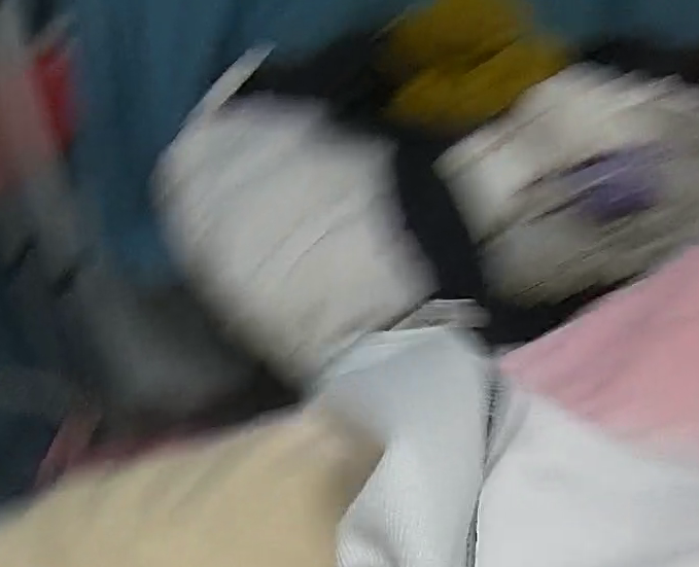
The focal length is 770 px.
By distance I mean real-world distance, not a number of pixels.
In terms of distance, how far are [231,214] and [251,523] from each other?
61.7cm

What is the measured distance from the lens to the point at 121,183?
1.328 meters

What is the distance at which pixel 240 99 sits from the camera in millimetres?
1245

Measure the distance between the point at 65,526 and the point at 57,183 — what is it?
77.8cm

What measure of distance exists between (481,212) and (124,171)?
690 mm

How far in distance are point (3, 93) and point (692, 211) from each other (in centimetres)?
94.7

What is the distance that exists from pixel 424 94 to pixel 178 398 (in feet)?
2.224

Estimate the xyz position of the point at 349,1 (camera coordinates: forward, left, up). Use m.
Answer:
(1.331, 0.007, 0.507)

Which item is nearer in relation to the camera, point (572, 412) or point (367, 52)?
point (572, 412)

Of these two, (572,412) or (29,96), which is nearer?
(572,412)

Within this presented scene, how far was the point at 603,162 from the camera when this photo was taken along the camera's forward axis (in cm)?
93.1

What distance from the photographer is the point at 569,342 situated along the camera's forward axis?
1.625 feet

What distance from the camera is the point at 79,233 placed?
124.8 centimetres

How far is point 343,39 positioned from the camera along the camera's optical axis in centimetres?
117.1

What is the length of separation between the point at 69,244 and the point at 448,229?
0.579m

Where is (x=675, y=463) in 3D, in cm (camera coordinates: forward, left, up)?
(37.0, -16.8, -8.9)

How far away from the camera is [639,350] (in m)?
0.458

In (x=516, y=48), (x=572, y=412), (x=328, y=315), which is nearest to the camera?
(x=572, y=412)

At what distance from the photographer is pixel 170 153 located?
1.145 meters

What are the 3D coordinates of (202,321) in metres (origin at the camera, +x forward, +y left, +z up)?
(1.319, 0.251, -0.060)

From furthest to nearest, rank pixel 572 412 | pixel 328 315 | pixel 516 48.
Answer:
pixel 516 48
pixel 328 315
pixel 572 412

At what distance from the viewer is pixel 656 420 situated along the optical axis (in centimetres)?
40.1
